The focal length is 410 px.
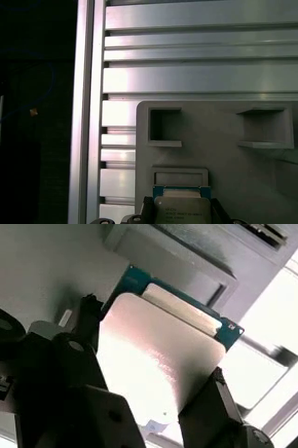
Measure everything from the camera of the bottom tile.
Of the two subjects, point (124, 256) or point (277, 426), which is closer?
point (124, 256)

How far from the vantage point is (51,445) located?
0.092 meters

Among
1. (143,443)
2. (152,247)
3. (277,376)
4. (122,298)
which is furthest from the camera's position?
(277,376)

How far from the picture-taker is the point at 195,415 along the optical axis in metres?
0.148

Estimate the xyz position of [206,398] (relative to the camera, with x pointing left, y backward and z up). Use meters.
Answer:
(-0.021, -0.147, -0.022)

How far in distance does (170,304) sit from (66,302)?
0.205 ft

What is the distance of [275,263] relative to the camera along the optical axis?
7.33 inches

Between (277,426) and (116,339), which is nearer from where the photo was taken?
(116,339)

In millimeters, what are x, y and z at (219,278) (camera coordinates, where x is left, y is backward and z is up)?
(-29, -177, 24)

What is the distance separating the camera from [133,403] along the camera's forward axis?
0.495ft

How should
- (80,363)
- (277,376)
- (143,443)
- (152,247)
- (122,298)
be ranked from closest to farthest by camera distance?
(143,443), (80,363), (122,298), (152,247), (277,376)

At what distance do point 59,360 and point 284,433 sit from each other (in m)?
0.173

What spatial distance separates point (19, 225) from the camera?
0.564ft

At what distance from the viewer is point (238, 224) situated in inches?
6.16

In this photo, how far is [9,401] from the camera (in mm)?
113

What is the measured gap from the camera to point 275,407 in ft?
0.757

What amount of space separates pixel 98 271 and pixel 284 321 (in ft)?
0.309

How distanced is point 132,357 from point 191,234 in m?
0.064

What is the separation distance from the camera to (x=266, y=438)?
0.423 ft

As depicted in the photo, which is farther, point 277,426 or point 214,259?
point 277,426

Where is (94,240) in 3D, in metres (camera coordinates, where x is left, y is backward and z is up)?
(0.024, -0.177, 0.040)

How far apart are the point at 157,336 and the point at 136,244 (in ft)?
0.151
